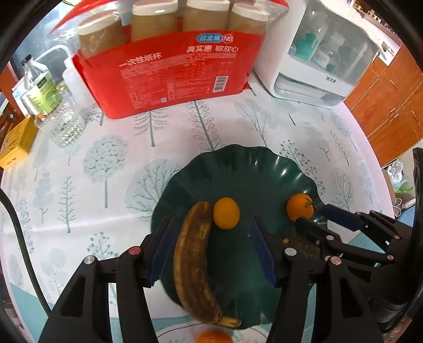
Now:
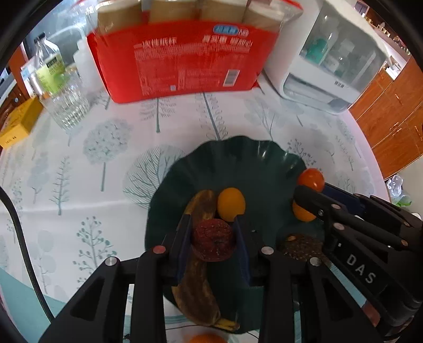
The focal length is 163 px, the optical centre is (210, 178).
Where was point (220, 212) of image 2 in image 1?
[216, 222]
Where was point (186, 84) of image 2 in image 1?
[176, 95]
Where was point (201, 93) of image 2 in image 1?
[191, 101]
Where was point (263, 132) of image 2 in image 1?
[255, 136]
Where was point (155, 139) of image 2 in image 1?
[151, 154]
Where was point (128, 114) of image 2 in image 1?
[123, 129]
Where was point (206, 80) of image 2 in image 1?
[195, 89]
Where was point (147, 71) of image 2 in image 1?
[136, 87]
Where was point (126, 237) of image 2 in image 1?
hidden
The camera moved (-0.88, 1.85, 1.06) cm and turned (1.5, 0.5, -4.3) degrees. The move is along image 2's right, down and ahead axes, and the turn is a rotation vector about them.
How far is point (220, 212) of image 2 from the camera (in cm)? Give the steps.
In image 1: (216, 222)
Lens distortion: small
Corrected for the turn = (216, 222) rotated by (-1.5, -0.5, 4.3) degrees = (211, 227)
Disparity in y = 227 - 212 = 15 px
Pixels from centre = 227 - 178 = 49 px
Depth = (focal length · move down - pixels from centre · move ahead) / disparity = (163 · 1.85 - 49 · 1.06) / 15 = (301.55 - 51.94) / 15 = 249.61 / 15 = 16.6 cm
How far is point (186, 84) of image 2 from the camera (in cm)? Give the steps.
In image 1: (176, 95)
Lens distortion: too large to triangulate
Estimated depth ≈ 23.3 cm
